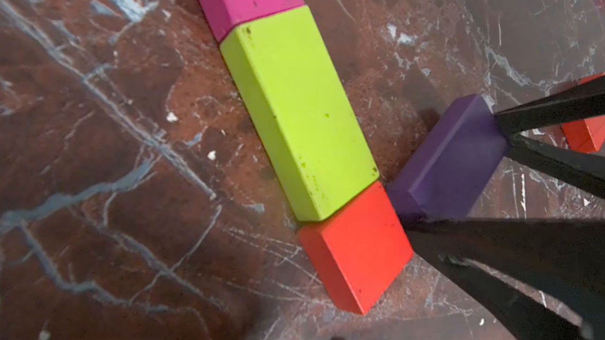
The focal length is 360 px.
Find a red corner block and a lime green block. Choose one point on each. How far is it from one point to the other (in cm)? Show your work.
Red corner block: pixel (359, 251), depth: about 11.4 cm
Lime green block: pixel (274, 49), depth: about 10.8 cm
Gap in the image plane: about 6.4 cm
Depth gap = 11.4 - 10.8 = 0.6 cm
Total distance = sqrt(gap in the image plane^2 + depth gap^2) = sqrt(6.4^2 + 0.6^2) = 6.4 cm
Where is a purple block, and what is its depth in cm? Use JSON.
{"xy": [440, 181], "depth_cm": 13.9}
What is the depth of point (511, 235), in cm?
10.3
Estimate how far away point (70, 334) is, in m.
0.085
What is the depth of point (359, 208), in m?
0.117
